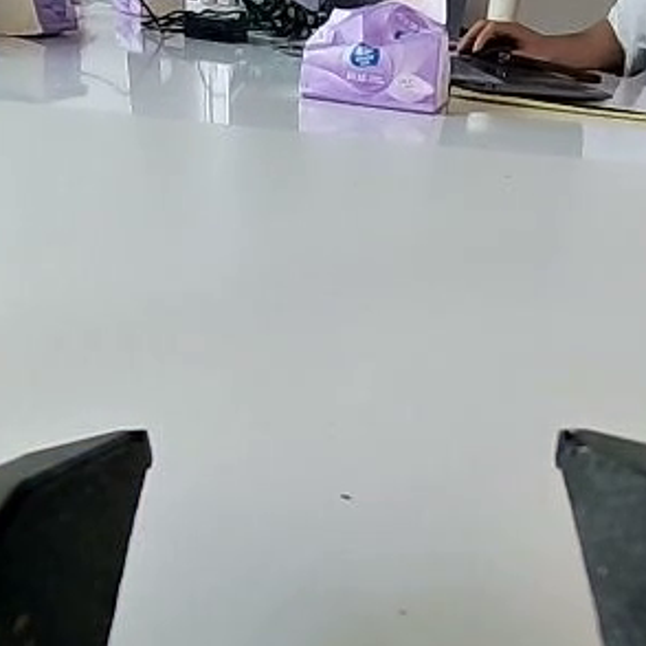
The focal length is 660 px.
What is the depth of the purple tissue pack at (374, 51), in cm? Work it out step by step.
True size: about 11.4 cm
Endpoints: (309, 43), (448, 62)
Size in pixels = sqrt((448 - 309)^2 + (62 - 43)^2) = 140 px
Depth = focal length * true size / size in pixels = 660 * 11.4 / 140 = 53.7 cm
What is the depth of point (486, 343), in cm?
18.8
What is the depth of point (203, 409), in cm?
14.7
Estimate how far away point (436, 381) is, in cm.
16.8
